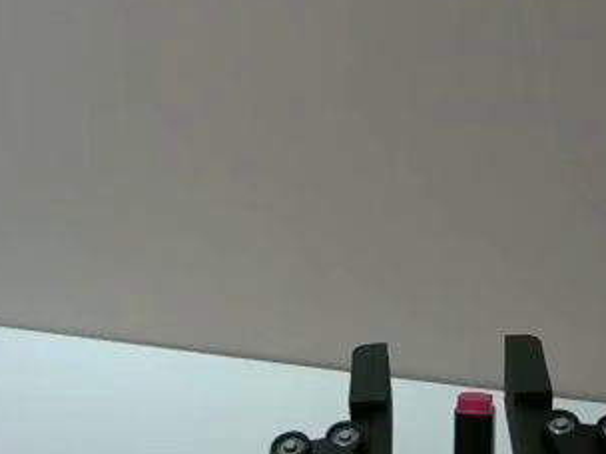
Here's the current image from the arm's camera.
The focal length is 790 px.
which farther point column 104, row 176 vs point column 597, row 52 - point column 104, row 176
point column 461, row 6 depth value - 37.5 cm
point column 188, row 204 z distance from camera - 53.1 cm
